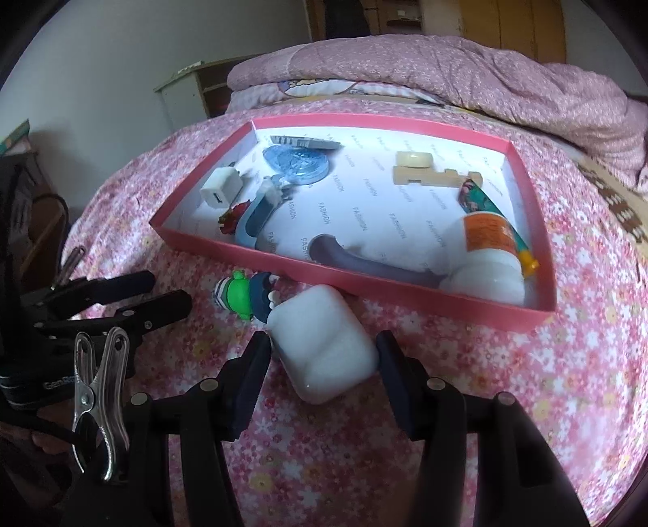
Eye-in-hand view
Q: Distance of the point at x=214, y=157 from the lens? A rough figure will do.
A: 9 in
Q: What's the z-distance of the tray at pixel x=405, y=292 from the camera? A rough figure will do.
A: 4 in
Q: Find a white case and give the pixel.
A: x=324, y=345
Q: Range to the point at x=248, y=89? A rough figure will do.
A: 27 in
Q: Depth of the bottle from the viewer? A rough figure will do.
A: 4 in
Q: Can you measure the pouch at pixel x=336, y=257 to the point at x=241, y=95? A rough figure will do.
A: pouch not visible
